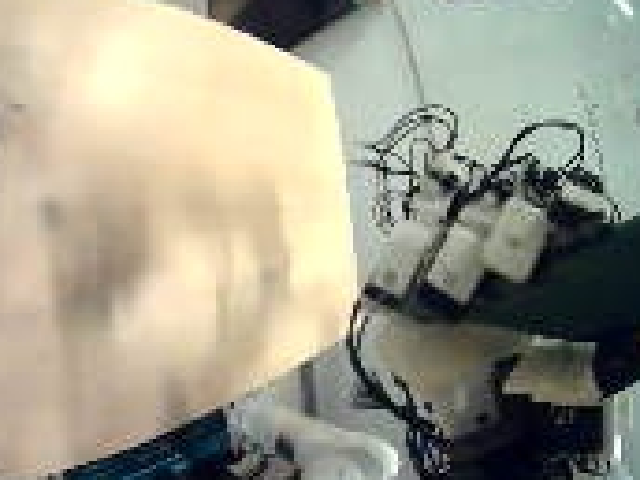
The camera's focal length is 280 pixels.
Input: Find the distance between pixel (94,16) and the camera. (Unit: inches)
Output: 10.8
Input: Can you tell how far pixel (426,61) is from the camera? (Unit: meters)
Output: 1.011
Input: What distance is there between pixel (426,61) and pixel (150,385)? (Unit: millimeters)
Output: 1365
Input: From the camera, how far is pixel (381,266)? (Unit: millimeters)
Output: 127
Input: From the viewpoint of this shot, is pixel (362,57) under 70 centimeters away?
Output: no
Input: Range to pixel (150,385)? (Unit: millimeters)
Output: 337
